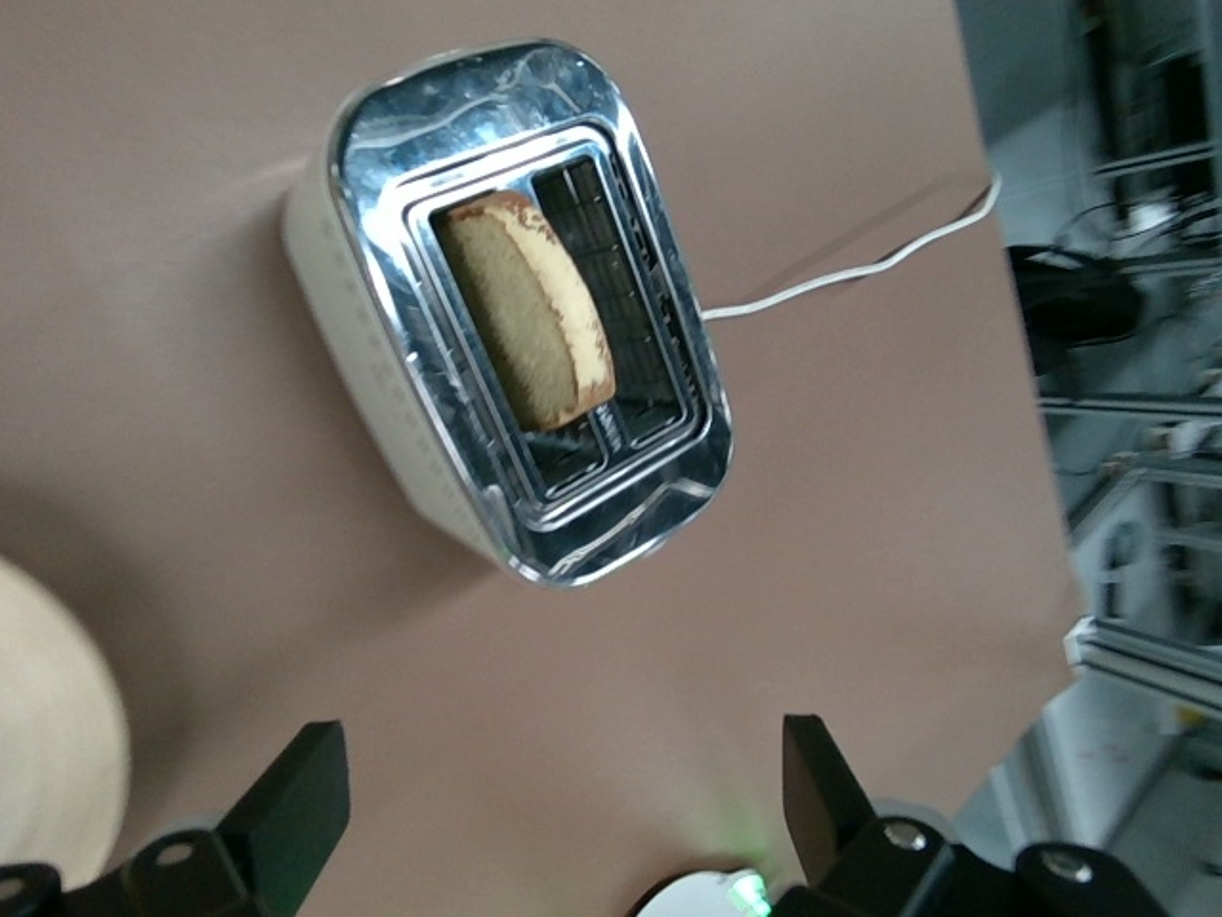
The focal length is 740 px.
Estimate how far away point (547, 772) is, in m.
0.574
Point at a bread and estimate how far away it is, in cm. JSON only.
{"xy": [531, 310], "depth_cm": 30.9}
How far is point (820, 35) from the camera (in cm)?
62.8
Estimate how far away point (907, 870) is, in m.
0.096
